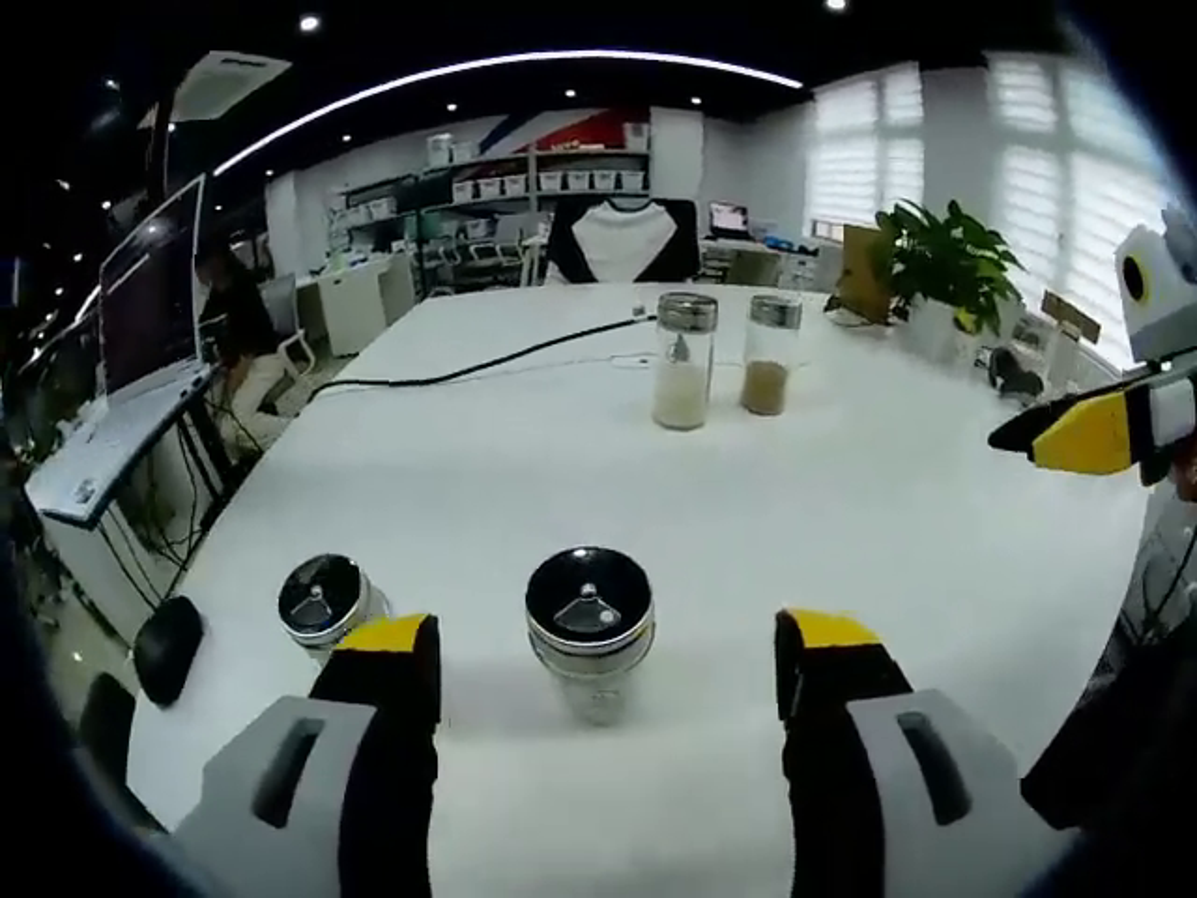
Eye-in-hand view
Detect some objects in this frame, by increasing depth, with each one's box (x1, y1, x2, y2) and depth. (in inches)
- glass jar with lid: [653, 292, 718, 430]; 12.6 in
- glass jar with lid: [741, 296, 802, 415]; 13.9 in
- black and white chair: [544, 198, 699, 284]; 42.8 in
- computer monitor: [709, 202, 750, 238]; 109.1 in
- white storage bin: [426, 133, 453, 168]; 135.3 in
- white storage bin: [451, 140, 479, 163]; 140.2 in
- white storage bin: [623, 122, 649, 152]; 144.5 in
- white storage bin: [503, 174, 527, 196]; 152.5 in
- white storage bin: [567, 170, 591, 193]; 154.0 in
- white storage bin: [593, 170, 617, 191]; 155.0 in
- white storage bin: [619, 170, 645, 193]; 156.0 in
- white storage bin: [466, 219, 496, 241]; 162.0 in

